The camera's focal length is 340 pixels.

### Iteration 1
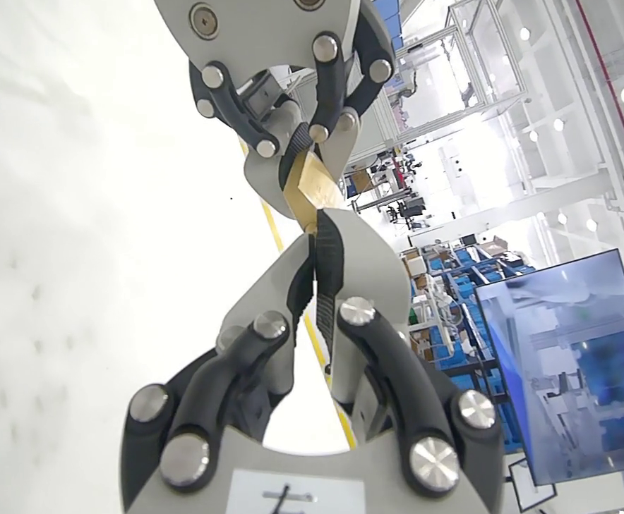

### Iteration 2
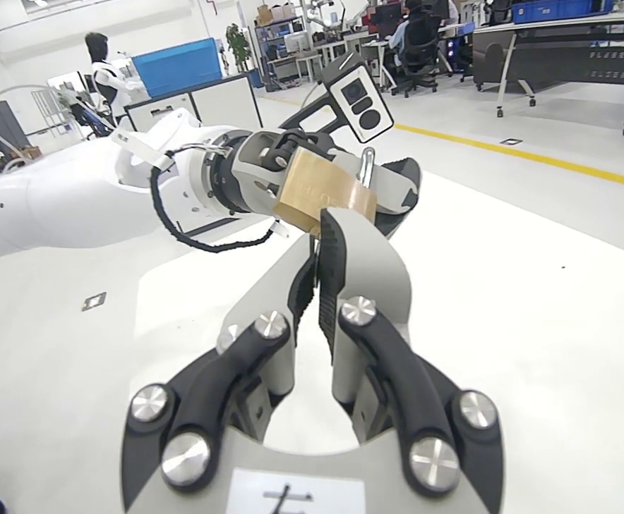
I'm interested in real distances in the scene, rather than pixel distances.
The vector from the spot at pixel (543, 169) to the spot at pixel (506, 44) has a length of 1.9 metres.
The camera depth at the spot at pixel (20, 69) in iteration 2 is 5.1 metres.
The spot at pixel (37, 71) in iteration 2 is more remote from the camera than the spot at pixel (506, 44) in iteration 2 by 2.1 metres.
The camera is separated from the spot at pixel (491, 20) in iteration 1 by 2.8 metres.
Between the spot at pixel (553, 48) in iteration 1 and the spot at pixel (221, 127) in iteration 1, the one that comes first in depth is the spot at pixel (221, 127) in iteration 1.
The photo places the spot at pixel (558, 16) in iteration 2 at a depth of 2.2 metres.
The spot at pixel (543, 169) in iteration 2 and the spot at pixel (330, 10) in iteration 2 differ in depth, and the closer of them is the spot at pixel (543, 169) in iteration 2.
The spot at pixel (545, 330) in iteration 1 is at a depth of 2.0 metres.
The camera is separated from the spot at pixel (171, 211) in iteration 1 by 0.3 metres.
